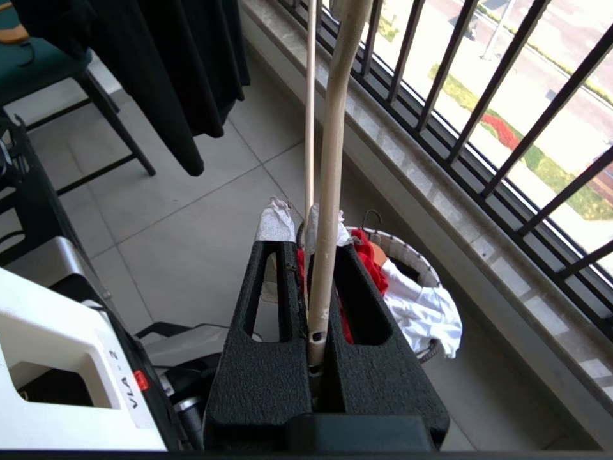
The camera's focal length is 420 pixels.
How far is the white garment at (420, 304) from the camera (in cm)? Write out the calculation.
Actual span ≈ 19.8 cm
Edge pixels: (403, 274), (451, 357)
Span in pixels = √((451 - 403)² + (357 - 274)²) = 96 px
Depth = focal length × actual span / span in pixels = 420 × 19.8 / 96 = 86.6 cm
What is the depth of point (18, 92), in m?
1.028
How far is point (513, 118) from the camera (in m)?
0.879
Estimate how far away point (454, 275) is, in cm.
119.5
